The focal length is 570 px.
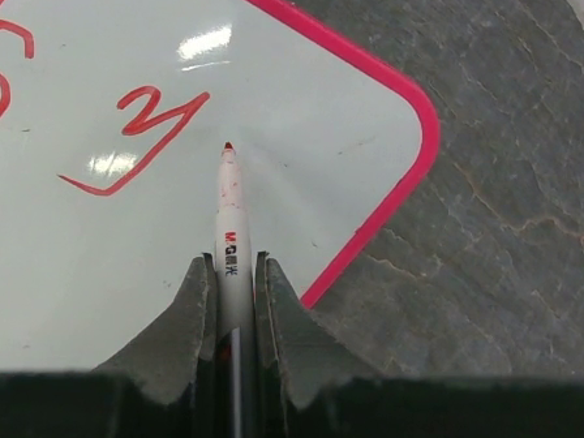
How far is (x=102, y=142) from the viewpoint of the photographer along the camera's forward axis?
0.662ft

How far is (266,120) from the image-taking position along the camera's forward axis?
0.650 ft

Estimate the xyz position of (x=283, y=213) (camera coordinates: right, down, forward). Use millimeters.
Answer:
(-4, -2, 218)

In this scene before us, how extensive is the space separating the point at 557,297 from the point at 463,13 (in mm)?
238

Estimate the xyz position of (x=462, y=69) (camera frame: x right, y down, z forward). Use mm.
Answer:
(132, -117, 448)

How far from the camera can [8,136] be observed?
0.200 metres

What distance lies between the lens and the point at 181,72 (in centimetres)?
18.8

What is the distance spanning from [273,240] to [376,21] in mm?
263

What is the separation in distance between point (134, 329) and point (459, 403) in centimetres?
23.4

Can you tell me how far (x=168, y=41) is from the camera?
183 millimetres

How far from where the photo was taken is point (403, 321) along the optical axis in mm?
419

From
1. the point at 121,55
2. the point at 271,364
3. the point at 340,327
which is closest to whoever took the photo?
the point at 271,364

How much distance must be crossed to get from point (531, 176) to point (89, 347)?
14.38 inches

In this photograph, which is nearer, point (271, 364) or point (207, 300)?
point (271, 364)

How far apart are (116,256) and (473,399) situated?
8.29 inches

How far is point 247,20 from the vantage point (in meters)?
0.180

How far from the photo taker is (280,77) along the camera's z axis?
0.190 meters

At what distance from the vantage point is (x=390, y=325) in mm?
415

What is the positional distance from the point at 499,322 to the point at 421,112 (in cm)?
30.0

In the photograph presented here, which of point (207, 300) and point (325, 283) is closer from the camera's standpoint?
point (207, 300)

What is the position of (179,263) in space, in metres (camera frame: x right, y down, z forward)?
(-0.047, 0.019, 0.231)

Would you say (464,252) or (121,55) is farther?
(464,252)

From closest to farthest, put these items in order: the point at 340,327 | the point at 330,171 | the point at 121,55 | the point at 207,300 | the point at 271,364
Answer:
the point at 271,364
the point at 207,300
the point at 121,55
the point at 330,171
the point at 340,327
